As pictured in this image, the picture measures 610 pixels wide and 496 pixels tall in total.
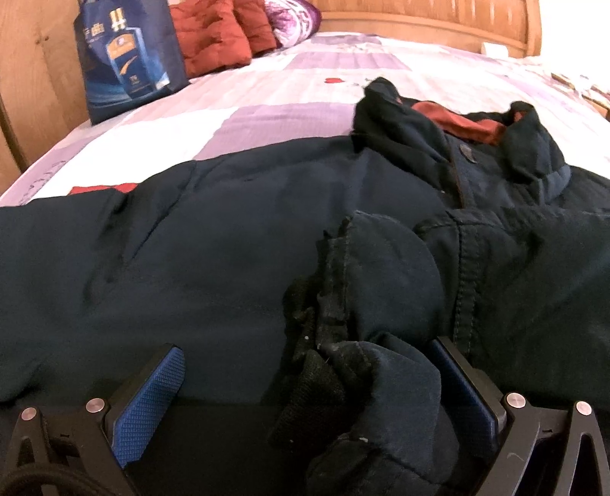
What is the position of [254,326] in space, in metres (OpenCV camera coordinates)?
(-0.022, 0.033, 0.107)

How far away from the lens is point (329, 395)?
0.07 metres

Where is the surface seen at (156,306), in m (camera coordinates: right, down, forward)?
(-0.081, 0.028, 0.113)

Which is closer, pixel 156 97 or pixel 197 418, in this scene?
pixel 197 418

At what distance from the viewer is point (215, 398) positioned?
8.8 centimetres

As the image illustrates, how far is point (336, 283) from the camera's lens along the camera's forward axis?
10.2 centimetres

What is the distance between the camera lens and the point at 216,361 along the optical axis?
97 mm

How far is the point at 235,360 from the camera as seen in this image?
0.10 m

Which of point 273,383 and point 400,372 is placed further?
point 273,383

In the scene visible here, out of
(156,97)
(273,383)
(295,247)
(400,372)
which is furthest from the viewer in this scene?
(156,97)

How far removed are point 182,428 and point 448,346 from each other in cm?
11.9

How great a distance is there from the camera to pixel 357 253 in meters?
0.10

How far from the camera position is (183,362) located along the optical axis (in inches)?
3.67

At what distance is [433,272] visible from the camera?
103 millimetres

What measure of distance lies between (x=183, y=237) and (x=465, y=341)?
166mm

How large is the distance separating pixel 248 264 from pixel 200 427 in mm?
85

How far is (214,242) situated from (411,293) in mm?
107

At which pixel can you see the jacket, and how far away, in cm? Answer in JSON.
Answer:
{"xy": [214, 243], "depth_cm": 13.1}
